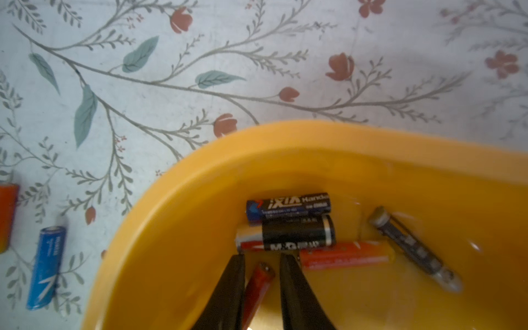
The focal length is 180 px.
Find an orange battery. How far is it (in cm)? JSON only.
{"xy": [362, 252], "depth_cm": 9.0}
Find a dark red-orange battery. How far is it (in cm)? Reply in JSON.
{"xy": [263, 275], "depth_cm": 9.4}
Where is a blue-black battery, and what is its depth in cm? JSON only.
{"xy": [52, 238], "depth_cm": 11.5}
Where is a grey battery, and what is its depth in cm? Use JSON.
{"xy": [391, 228], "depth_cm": 9.0}
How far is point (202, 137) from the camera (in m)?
0.12
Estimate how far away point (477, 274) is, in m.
0.09
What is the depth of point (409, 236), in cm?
8.9
